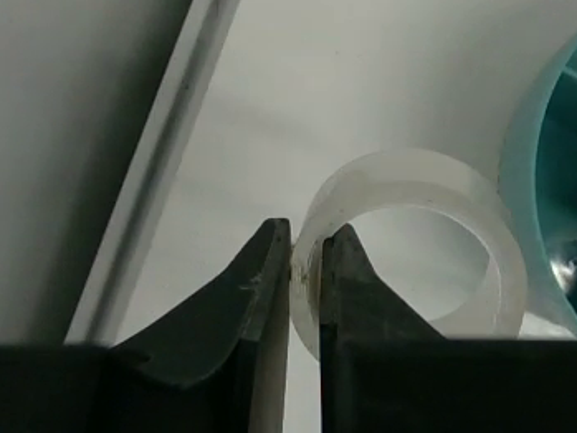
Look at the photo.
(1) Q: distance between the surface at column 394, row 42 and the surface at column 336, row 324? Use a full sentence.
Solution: Measured point to point, the surface at column 394, row 42 and the surface at column 336, row 324 are 0.231 m apart.
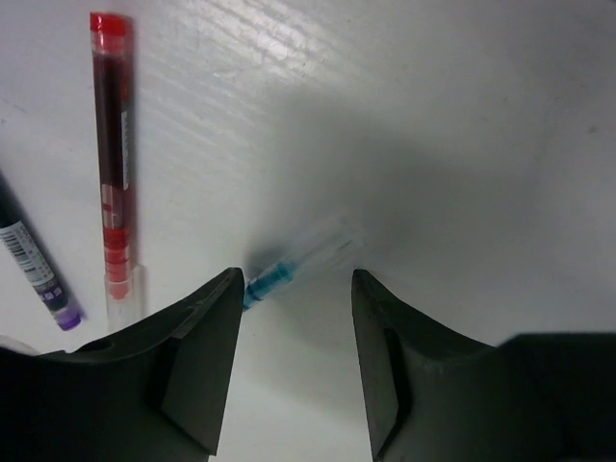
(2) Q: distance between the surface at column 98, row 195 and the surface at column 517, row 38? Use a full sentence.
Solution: Measured point to point, the surface at column 98, row 195 and the surface at column 517, row 38 are 0.154 m apart.
